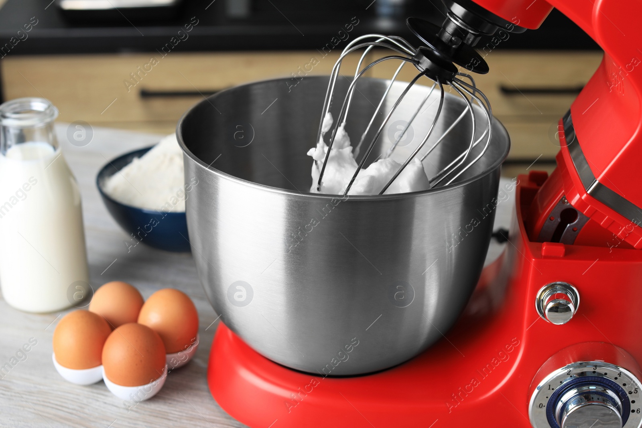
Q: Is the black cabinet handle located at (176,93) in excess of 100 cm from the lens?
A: Yes.
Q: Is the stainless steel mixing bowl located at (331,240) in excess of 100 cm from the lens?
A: No.
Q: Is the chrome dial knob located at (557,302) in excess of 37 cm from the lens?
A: Yes.
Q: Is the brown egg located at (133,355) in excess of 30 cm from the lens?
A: Yes.
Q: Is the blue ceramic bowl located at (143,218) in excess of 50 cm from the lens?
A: Yes.
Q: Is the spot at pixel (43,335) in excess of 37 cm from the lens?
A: Yes.
